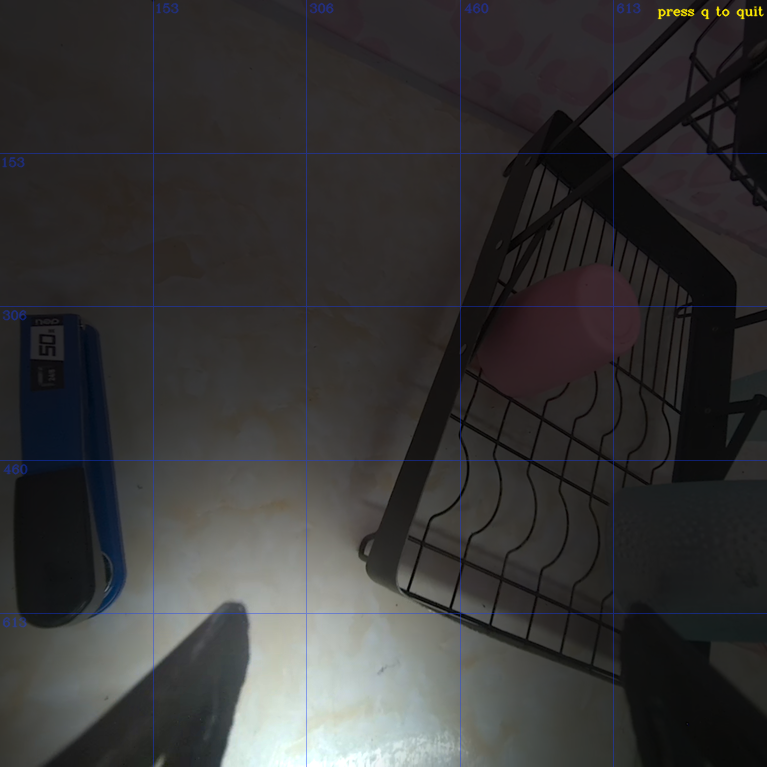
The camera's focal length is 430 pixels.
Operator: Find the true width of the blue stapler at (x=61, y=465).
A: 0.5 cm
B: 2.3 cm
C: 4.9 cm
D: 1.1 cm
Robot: C
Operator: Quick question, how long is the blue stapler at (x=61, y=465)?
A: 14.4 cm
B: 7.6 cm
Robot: A
